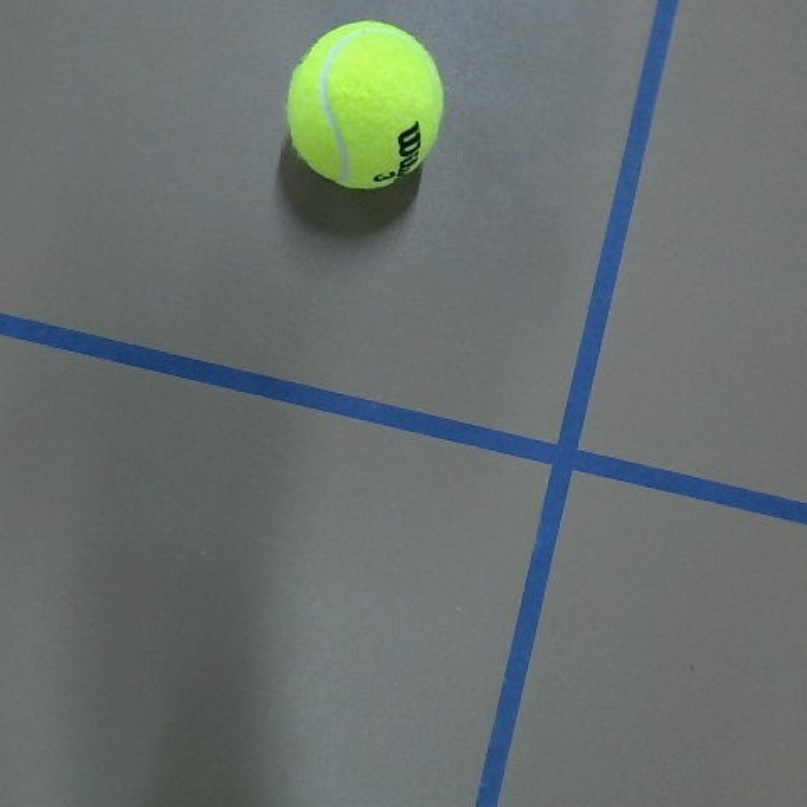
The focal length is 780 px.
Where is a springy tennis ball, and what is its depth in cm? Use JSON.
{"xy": [363, 91], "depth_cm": 31.5}
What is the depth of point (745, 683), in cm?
37.0
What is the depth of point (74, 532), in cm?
36.5
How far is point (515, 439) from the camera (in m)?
0.37
